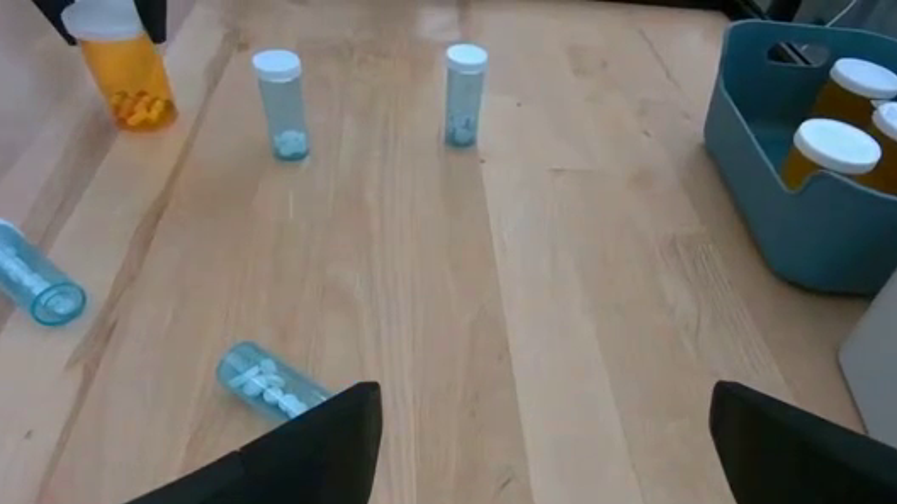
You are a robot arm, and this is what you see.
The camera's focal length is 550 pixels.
(1) If this photo were mirrored side-to-side, on which side of centre would the teal bin at (x=834, y=229) be: right or left?
Solution: left
(2) If this photo were printed and then turned round through a half circle, which side would the orange bottle at (x=112, y=60) be on, left or right?
Solution: right
